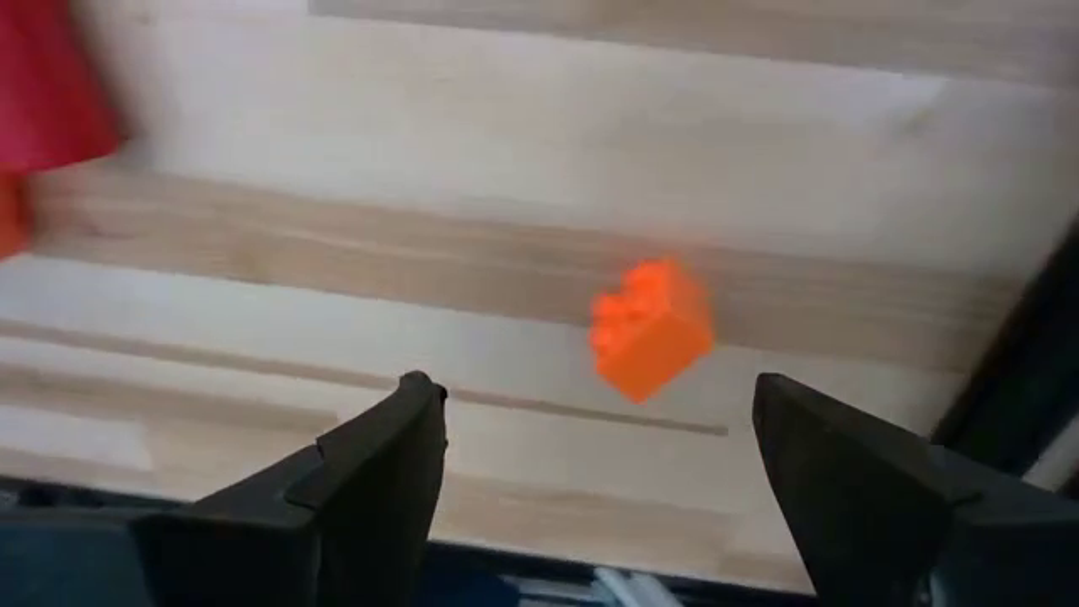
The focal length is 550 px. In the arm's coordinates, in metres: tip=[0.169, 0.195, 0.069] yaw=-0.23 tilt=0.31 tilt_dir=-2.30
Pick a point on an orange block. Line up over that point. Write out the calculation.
Orange block: at (649, 336)
Spot straight below the gripper: (621, 227)
Gap right in the picture ~ 0.010 m
Gap up in the picture ~ -0.016 m
Picture right, in the arm's axes = (cos(yaw), sin(yaw)) = (cos(-0.23), sin(-0.23)) = (0.974, -0.228)
Picture up, in the arm's axes = (-sin(yaw), cos(yaw)) = (0.228, 0.974)
Move = gap right * picture right + gap up * picture up = 0.010 * (0.974, -0.228) + (-0.016) * (0.228, 0.974) = (0.006, -0.018) m
Target = tip + move = (0.169, 0.195) + (0.006, -0.018) = (0.175, 0.177) m
Length of the move = sqrt(0.006**2 + (-0.018)**2) = 0.019 m
Lined up already (within 0.02 m)? 0.019 < 0.02, so yes
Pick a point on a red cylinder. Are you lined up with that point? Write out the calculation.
Red cylinder: at (58, 120)
Spot straight below the gripper: (621, 227)
Gap right in the picture ~ -0.159 m
Gap up in the picture ~ 0.031 m
Picture right, in the arm's axes = (cos(yaw), sin(yaw)) = (cos(-0.23), sin(-0.23)) = (0.974, -0.228)
Picture up, in the arm's axes = (-sin(yaw), cos(yaw)) = (0.228, 0.974)
Move = gap right * picture right + gap up * picture up = -0.159 * (0.974, -0.228) + 0.031 * (0.228, 0.974) = (-0.148, 0.066) m
Target = tip + move = (0.169, 0.195) + (-0.148, 0.066) = (0.021, 0.261) m
Length of the move = sqrt((-0.148)**2 + 0.066**2) = 0.162 m
Lined up (within 0.02 m)? 0.162 >= 0.02, so no
